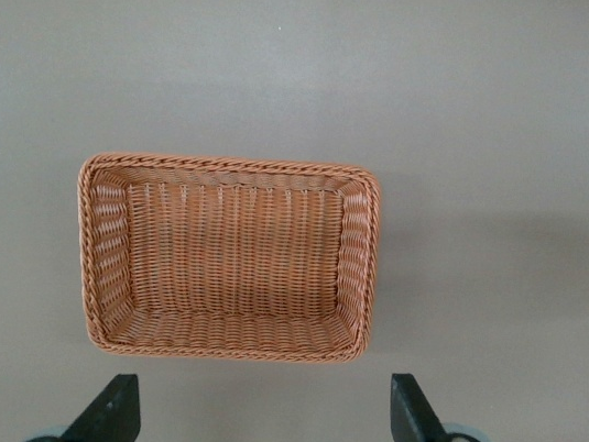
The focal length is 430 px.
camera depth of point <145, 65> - 504 millimeters.
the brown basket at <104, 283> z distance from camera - 508 millimeters.
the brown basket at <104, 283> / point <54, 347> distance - 139 millimeters.
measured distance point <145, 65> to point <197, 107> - 77 millimeters.
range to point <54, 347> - 558 millimeters.
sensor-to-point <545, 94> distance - 525 millimeters.
